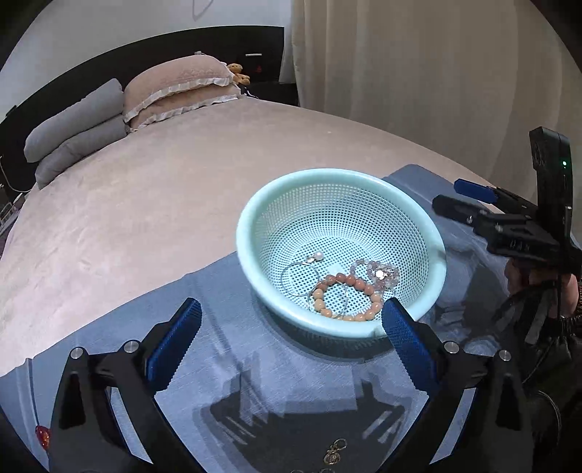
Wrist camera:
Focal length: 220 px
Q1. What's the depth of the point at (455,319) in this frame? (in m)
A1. 0.205

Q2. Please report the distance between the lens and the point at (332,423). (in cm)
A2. 14.3

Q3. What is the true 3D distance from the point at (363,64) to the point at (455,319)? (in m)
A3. 1.366

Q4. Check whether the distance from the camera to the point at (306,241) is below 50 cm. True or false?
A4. true

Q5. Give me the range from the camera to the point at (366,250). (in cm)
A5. 27.9

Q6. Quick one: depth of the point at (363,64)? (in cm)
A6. 97.2

